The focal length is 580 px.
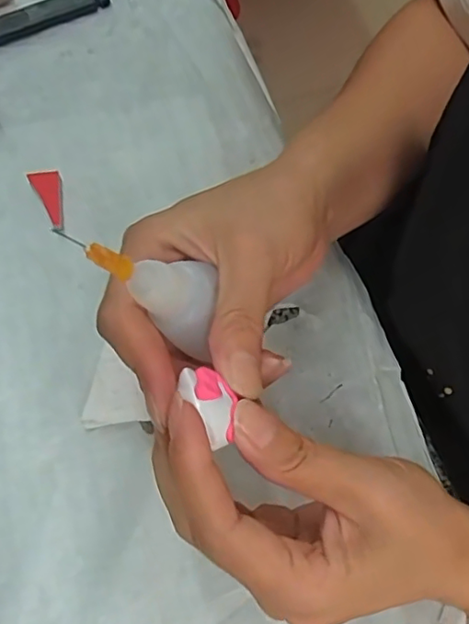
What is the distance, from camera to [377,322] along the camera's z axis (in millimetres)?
296

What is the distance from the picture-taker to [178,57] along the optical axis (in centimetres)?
35.4

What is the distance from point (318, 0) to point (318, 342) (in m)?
1.693

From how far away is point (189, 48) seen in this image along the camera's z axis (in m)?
0.359

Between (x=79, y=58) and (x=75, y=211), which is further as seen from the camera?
(x=79, y=58)

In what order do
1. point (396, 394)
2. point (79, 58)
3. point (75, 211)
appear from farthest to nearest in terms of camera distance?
1. point (79, 58)
2. point (75, 211)
3. point (396, 394)

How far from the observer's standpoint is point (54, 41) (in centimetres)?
35.8

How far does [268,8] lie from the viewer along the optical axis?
5.023 ft

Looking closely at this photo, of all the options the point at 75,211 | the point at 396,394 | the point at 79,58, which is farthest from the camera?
the point at 79,58

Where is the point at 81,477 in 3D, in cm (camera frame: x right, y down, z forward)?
(-6.9, 7.6, 26.6)

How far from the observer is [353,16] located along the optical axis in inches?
73.20

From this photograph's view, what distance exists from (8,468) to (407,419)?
0.613 ft

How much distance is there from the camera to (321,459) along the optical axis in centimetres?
18.1

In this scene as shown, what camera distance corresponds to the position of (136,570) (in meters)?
0.248

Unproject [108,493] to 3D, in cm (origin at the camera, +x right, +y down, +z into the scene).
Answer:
(-5.6, 8.3, 26.3)

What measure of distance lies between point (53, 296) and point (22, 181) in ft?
0.221

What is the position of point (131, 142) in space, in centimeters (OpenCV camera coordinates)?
(-5.6, -9.3, 33.5)

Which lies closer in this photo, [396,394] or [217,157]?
[396,394]

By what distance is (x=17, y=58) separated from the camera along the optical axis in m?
0.357

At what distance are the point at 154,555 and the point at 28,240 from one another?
0.553ft

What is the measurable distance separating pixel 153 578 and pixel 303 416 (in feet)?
0.324

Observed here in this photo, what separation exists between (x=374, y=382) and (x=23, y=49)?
0.913 ft
